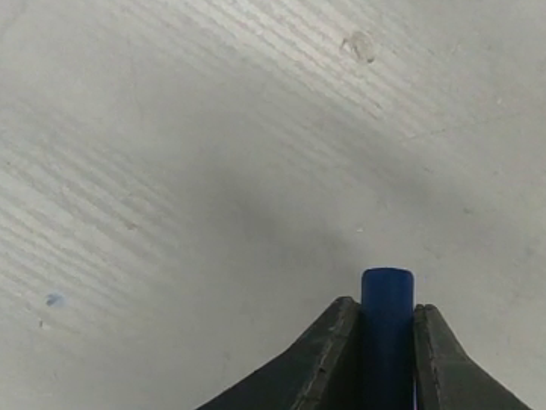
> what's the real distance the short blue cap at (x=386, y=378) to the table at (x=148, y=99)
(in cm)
Somewhere around 9.1 cm.
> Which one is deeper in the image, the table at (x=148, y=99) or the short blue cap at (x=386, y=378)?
Probably the table.
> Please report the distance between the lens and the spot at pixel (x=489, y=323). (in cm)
It's roughly 18.5 cm from the lens.
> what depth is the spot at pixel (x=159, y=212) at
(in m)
That's 0.175 m.
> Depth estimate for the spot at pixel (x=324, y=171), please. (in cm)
About 17.6 cm.
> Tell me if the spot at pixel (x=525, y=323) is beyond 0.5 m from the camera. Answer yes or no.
no
